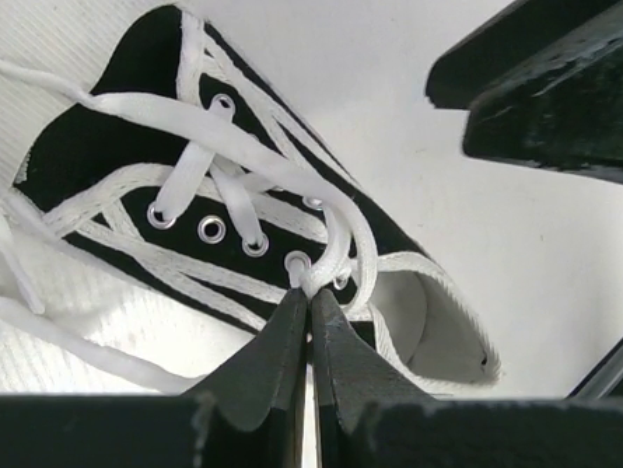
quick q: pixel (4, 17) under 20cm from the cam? Yep
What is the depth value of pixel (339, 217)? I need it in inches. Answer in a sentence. The camera is separated from pixel (339, 217) by 6.4in.
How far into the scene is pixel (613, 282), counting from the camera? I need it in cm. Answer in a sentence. The depth of pixel (613, 282) is 52.5cm.
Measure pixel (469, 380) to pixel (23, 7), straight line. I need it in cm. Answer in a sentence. The distance separating pixel (469, 380) and pixel (23, 7) is roughly 20.6cm.
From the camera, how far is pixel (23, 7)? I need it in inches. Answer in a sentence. The estimated depth of pixel (23, 7) from the camera is 5.6in.
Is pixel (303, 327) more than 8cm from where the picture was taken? Yep
